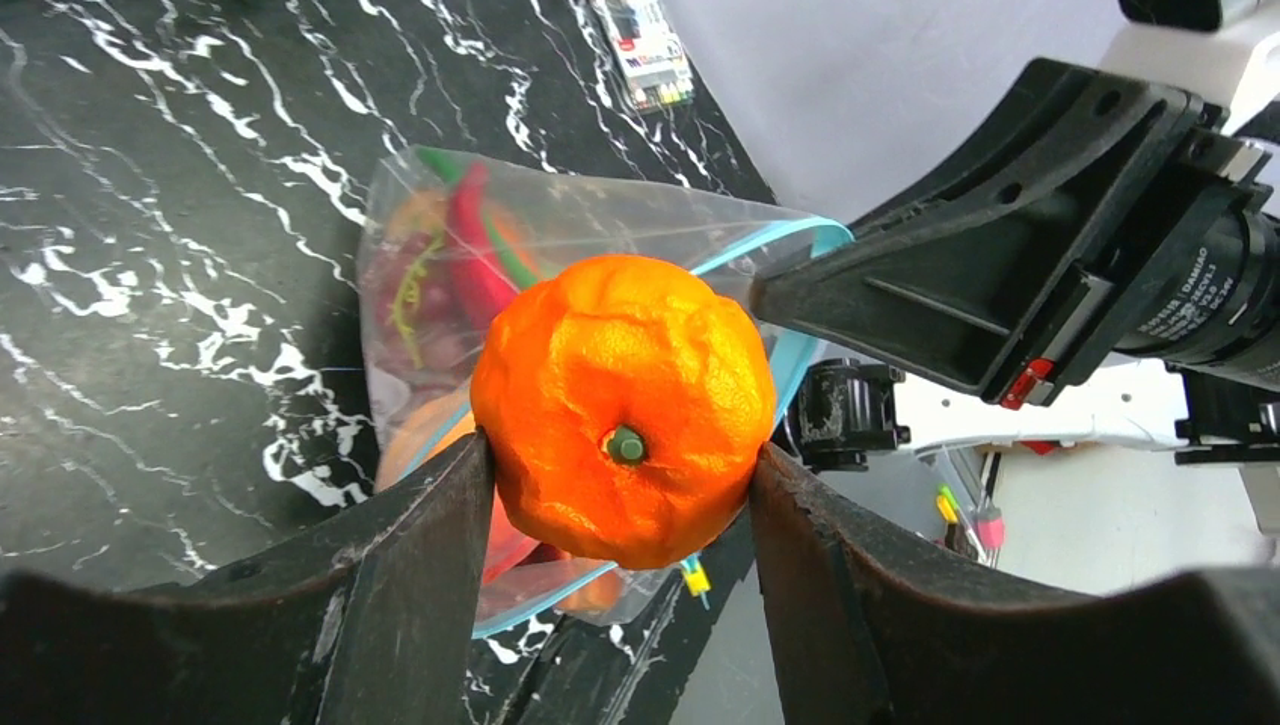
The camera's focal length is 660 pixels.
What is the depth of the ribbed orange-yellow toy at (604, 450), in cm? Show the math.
Actual size ≈ 6.2 cm
Endpoints: (568, 552), (671, 265)
Size in the image = √((671 - 568)² + (552 - 265)²) = 305 px
Distance = focal length × actual size / size in the image = 660 × 6.2 / 305 = 13.4 cm
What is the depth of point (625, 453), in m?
0.127
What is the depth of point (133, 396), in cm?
30.8
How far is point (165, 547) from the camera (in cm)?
30.7
